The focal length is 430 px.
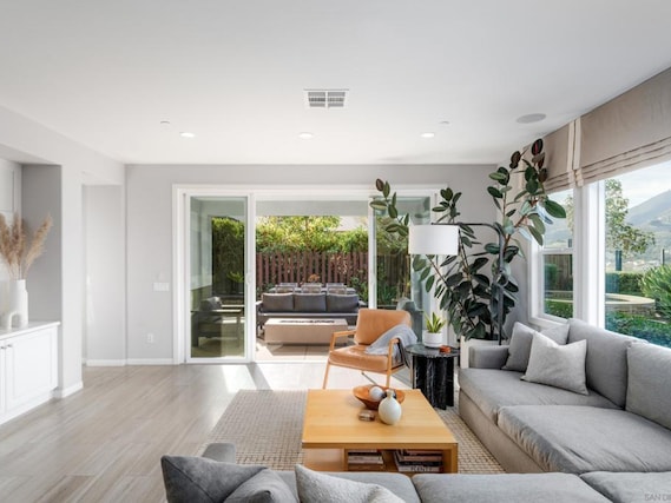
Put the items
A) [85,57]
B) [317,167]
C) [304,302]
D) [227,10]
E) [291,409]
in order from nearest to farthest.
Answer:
[227,10] → [85,57] → [291,409] → [317,167] → [304,302]

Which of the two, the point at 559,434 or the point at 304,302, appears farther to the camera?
the point at 304,302

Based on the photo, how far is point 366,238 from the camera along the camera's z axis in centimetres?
978

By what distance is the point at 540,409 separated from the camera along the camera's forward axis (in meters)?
2.57

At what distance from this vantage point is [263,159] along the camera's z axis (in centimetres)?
504

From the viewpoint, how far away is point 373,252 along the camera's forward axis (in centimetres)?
547

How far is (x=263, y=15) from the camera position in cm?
206

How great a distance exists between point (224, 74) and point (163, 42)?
1.56ft

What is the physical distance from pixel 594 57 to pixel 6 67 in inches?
140

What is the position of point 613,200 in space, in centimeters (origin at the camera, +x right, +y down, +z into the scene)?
(230, -42, 354)

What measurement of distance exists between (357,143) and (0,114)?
9.88 ft

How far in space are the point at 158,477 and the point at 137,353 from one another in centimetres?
297

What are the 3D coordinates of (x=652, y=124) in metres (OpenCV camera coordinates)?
(2.09, -0.84, 2.84)

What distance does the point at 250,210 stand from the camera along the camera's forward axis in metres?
5.36

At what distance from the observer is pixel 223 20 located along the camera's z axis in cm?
210

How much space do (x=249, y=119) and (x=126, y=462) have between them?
8.89 feet

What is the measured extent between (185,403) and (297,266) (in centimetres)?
563

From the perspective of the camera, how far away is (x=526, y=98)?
3.20m

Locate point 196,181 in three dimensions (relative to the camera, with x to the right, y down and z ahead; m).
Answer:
(-1.73, -0.87, 5.28)

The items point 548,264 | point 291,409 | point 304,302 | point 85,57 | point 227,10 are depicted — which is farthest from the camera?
point 304,302

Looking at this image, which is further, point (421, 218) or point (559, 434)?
point (421, 218)

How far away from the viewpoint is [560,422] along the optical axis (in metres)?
2.35
